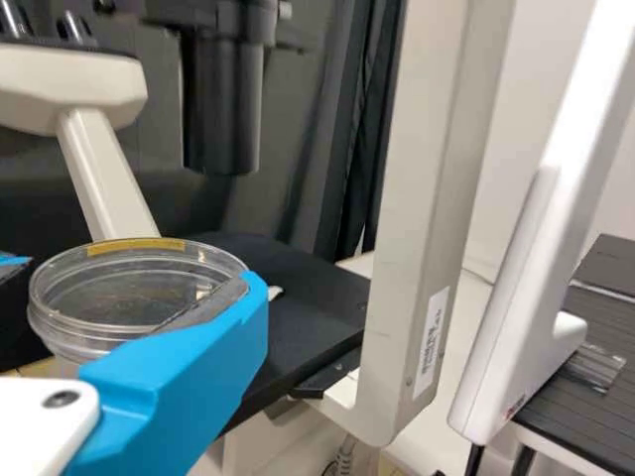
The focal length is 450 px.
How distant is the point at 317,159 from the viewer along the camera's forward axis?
1006 mm

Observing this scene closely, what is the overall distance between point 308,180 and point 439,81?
2.854 ft

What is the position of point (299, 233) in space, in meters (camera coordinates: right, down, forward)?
(-0.043, -0.009, 1.049)

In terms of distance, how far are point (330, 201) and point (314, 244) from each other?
0.369 feet

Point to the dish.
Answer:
[108, 298]

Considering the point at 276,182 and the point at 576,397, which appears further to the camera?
the point at 276,182

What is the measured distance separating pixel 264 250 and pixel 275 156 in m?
0.611

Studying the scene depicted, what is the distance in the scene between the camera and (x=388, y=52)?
2.969 feet

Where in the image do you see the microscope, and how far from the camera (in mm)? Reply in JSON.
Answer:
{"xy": [418, 208], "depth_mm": 157}

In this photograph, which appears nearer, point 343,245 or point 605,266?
point 605,266

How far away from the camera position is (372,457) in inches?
10.53

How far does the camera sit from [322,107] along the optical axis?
965 mm

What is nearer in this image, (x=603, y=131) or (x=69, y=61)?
(x=603, y=131)

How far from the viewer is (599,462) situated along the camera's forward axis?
0.189m

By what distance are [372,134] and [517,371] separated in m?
0.816

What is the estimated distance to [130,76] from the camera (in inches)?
16.15

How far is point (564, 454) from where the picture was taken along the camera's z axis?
19.6cm

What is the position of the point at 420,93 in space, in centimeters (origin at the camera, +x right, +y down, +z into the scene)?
(3.4, -4.8, 14.9)

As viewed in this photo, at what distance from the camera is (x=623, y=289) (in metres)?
0.385
